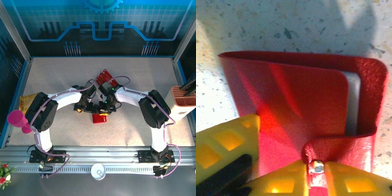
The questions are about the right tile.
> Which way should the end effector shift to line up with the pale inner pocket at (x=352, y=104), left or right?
right
